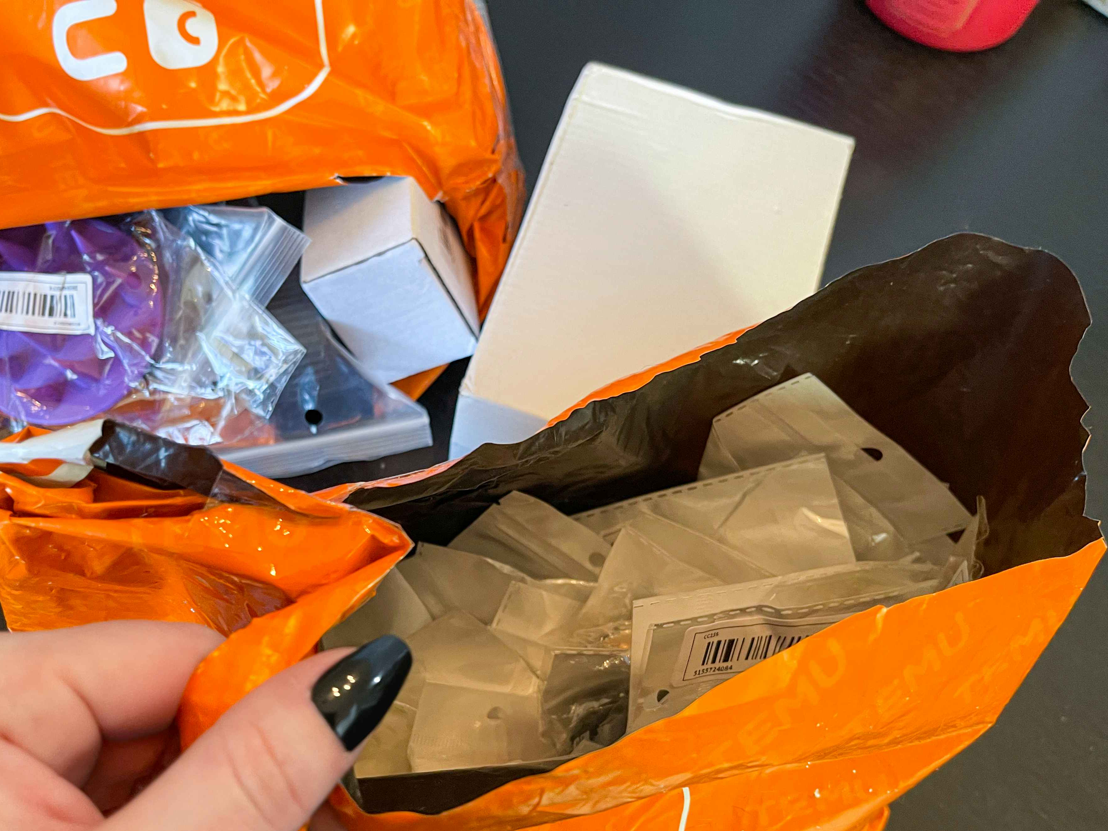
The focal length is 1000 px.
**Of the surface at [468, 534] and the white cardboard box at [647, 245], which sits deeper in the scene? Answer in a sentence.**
From the camera's viewpoint, the farther of the surface at [468, 534] and the white cardboard box at [647, 245] is the white cardboard box at [647, 245].

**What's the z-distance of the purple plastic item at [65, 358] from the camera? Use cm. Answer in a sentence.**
The distance between the camera and the purple plastic item at [65, 358] comes out to 32.3 centimeters.

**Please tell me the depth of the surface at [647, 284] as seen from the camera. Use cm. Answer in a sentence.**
Seen from the camera, the surface at [647, 284] lies at a depth of 34.3 centimeters.

